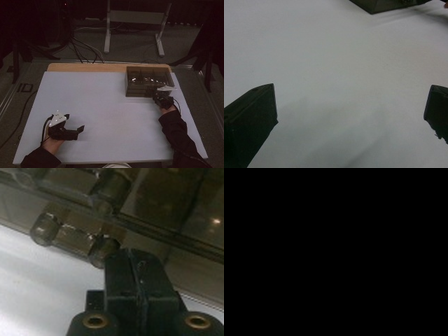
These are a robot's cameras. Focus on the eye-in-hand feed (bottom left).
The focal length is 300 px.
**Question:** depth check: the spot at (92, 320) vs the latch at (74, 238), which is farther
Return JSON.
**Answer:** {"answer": "latch at (74, 238)"}

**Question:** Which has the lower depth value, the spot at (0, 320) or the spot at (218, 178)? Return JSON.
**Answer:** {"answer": "spot at (218, 178)"}

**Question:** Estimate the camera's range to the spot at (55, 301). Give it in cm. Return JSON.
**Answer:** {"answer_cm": 12.1}

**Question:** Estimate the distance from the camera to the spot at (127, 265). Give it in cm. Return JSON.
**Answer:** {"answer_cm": 8.8}

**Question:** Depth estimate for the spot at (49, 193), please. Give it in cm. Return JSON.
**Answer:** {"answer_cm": 10.5}

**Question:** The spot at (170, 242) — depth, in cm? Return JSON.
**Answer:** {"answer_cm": 10.3}

